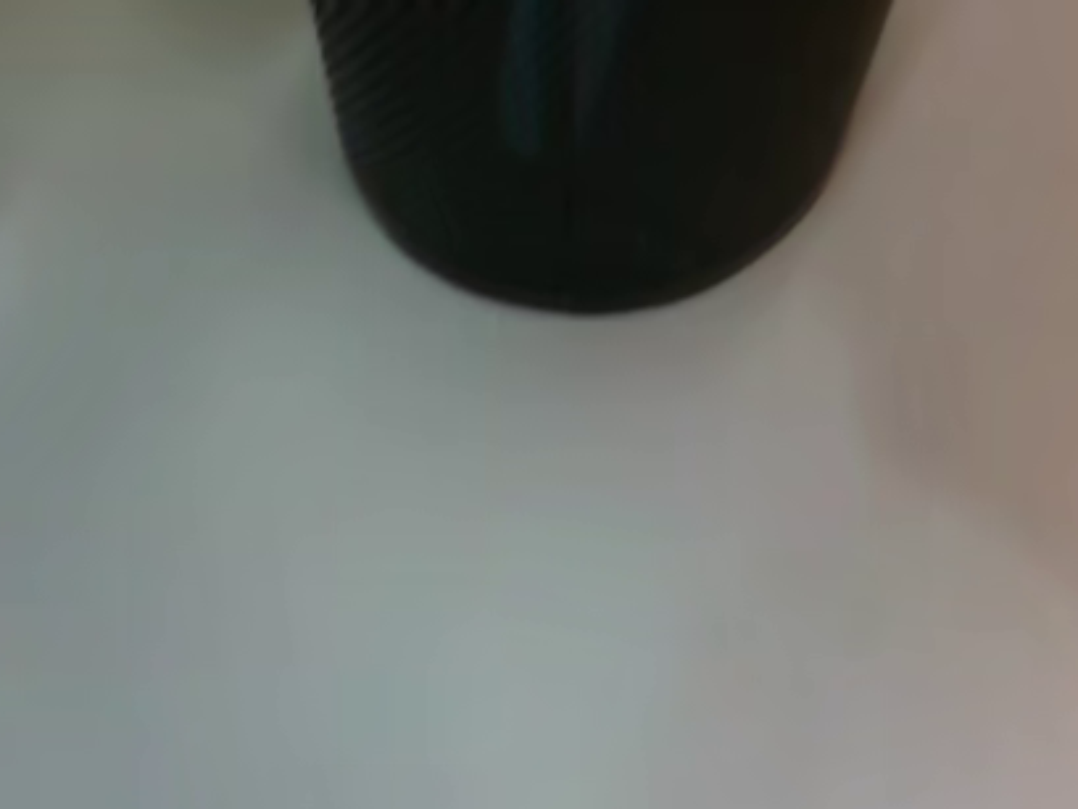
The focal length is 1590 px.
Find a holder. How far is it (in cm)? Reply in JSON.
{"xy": [607, 133], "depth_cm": 19.6}
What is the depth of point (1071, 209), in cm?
23.6
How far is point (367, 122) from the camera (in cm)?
21.9
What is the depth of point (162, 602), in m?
0.239
